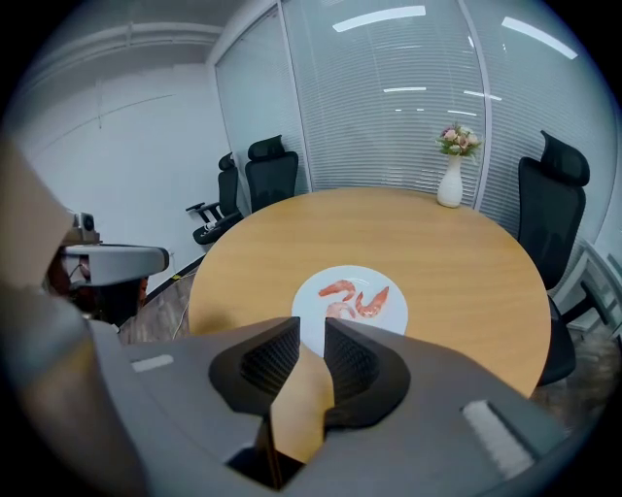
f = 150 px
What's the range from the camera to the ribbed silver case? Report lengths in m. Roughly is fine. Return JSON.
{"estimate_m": null}
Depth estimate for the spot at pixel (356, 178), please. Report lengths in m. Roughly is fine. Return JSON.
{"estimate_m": 0.85}
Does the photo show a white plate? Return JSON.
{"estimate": true}
